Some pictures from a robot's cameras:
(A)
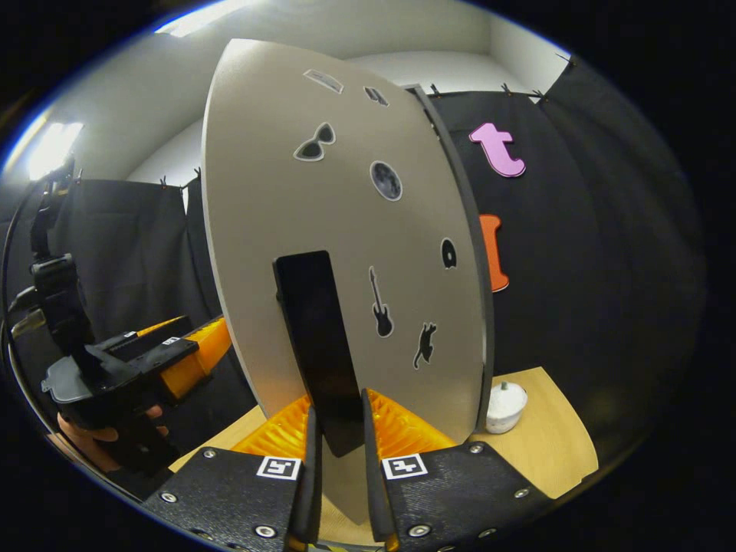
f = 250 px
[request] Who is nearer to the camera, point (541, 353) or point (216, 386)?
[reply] point (541, 353)
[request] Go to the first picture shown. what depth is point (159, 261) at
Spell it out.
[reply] seventy-two centimetres
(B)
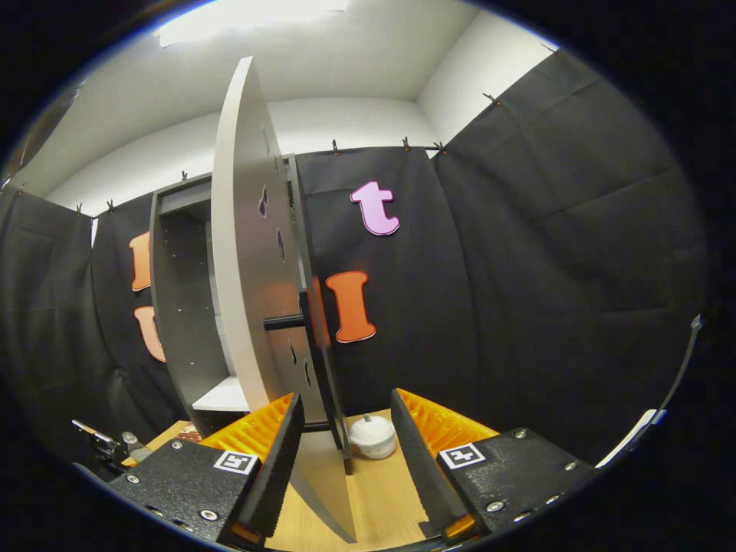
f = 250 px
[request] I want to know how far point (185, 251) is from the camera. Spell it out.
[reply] forty-four centimetres
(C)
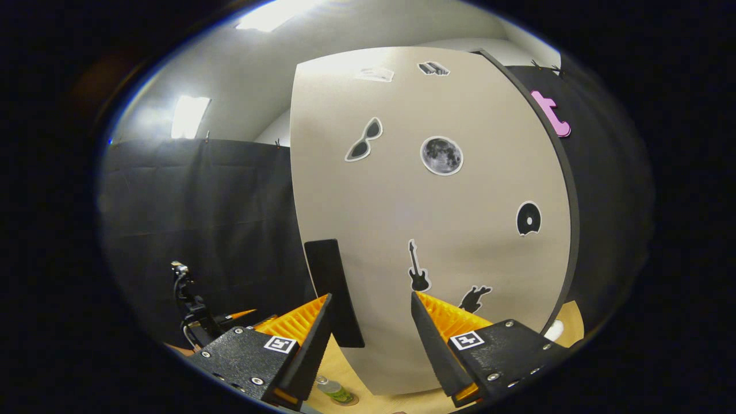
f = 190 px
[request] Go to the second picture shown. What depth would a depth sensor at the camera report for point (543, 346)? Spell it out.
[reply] sixty-six centimetres
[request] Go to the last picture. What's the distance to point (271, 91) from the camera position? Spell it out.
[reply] one hundred fifty-eight centimetres
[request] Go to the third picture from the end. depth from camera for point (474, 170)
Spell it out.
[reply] sixty centimetres
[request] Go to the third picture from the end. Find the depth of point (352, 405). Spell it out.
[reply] thirteen centimetres
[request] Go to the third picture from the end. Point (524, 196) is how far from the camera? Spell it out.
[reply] fifty-eight centimetres
